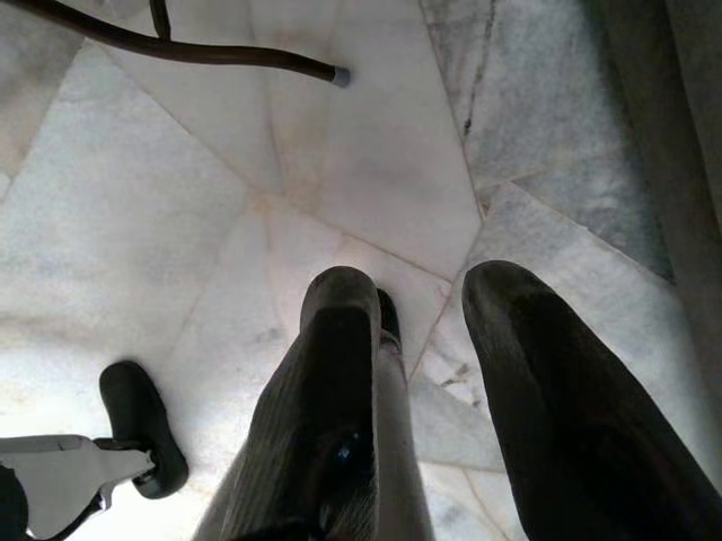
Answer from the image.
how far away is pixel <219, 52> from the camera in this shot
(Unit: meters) 0.537 meters
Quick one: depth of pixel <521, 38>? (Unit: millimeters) 649 millimeters
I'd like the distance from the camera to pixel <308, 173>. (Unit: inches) 25.8 inches
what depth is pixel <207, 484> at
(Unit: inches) 25.8 inches
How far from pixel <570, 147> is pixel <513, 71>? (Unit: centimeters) 13.4 centimeters
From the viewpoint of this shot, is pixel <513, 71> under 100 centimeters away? yep
